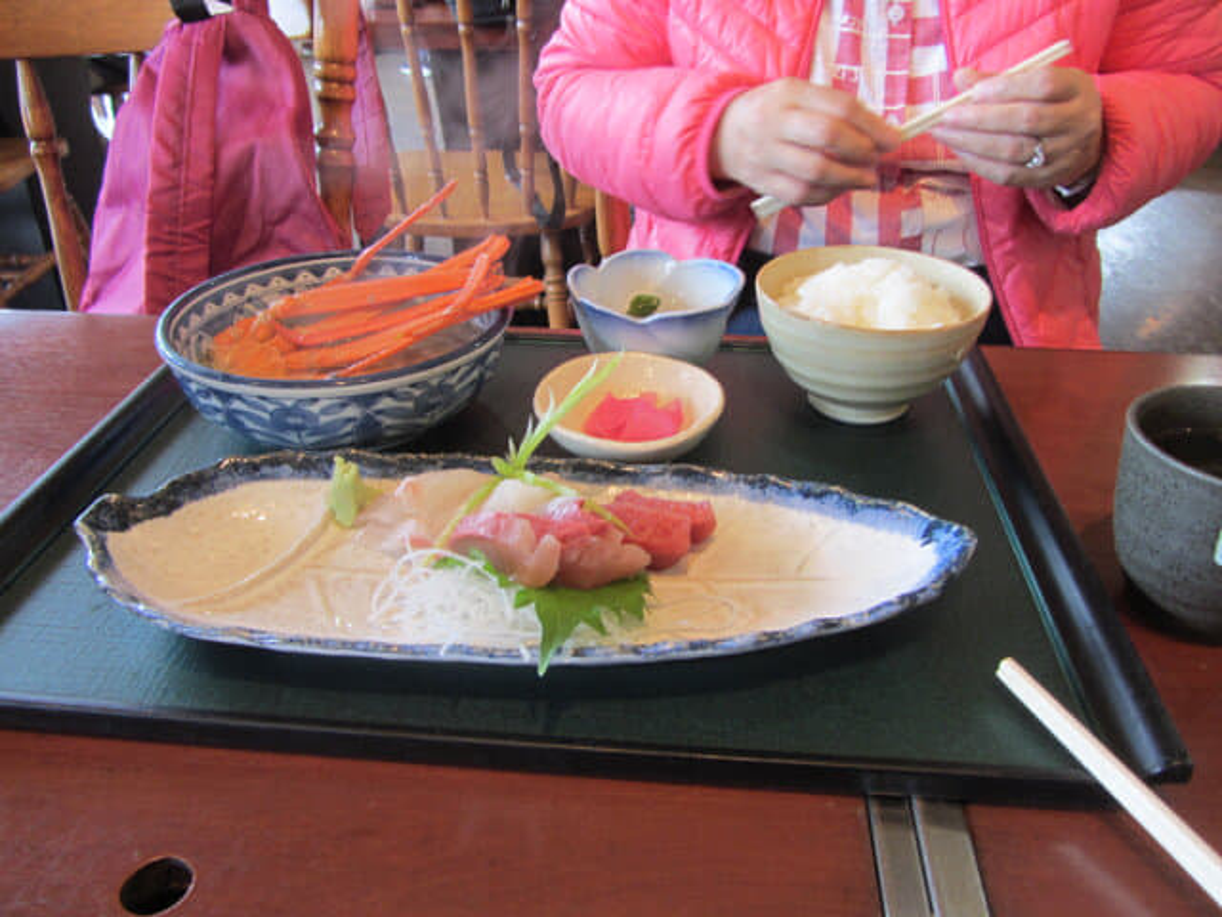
**What depth would a depth sensor at the camera report for the blue and white ceramic bowl seen at column 321, row 398 (millimeters)?**
470 mm

**How far do you reckon the long oval sashimi plate seen at column 329, row 574 is from the spot at pixel column 1083, row 440 (millimeters)?**
350 mm

**So how far away from us is the green garnish sprig in this picture (millimeters)?**
447 mm

**Estimate how far from the lens the small white dish is. (in millimeters)**
542 mm

**Let me know the depth of the long oval sashimi plate. (in millimeters)**
428 mm

**Estimate the distance between the camera and the shredded daikon radish seen at column 466, row 608. (in millimeters)**
404 mm

**Of the spot at pixel column 1083, row 440 and the spot at pixel column 42, row 784, which has the smaller depth?**
The spot at pixel column 42, row 784

